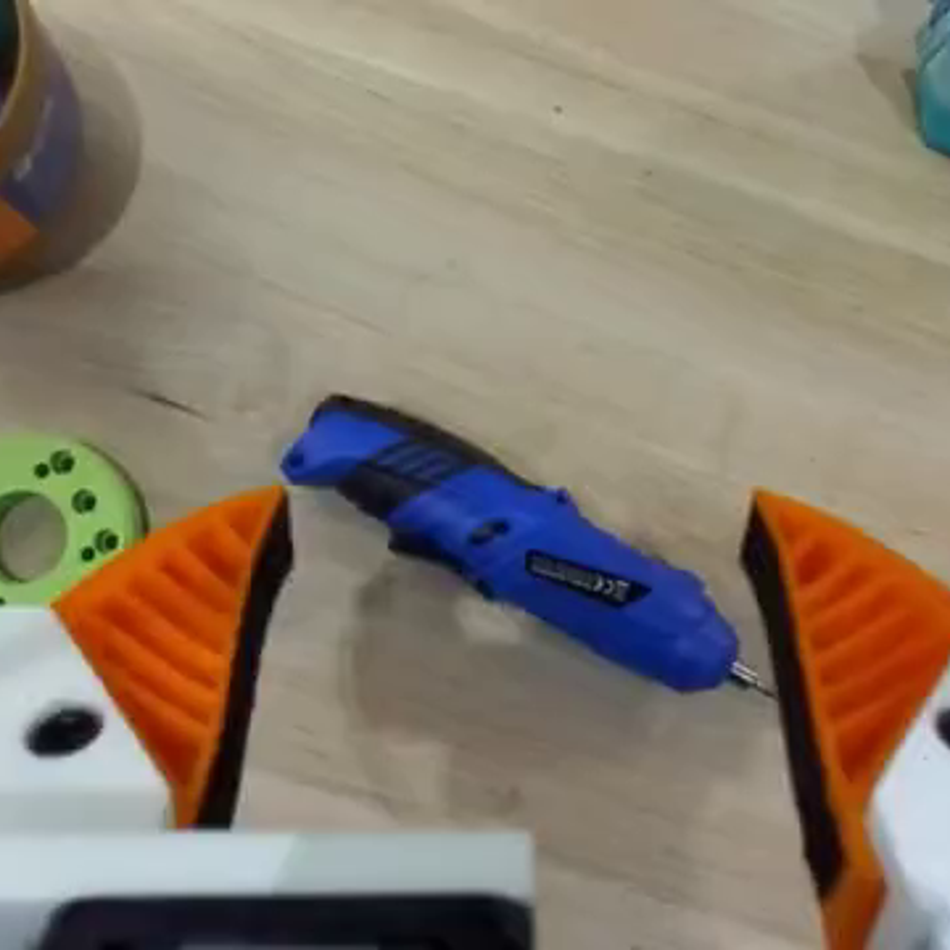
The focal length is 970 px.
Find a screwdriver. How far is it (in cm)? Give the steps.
Position in the image: (523, 539)
Edges: (303, 430), (740, 654)
Apparent size = √((740 − 303)² + (654 − 430)²) = 491 px
True size ≈ 19.9 cm
Distance = focal length × true size ÷ apparent size = 970 × 19.9 ÷ 491 = 39.3 cm
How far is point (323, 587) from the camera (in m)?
0.420
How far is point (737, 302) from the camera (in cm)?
45.1
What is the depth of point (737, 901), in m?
0.414
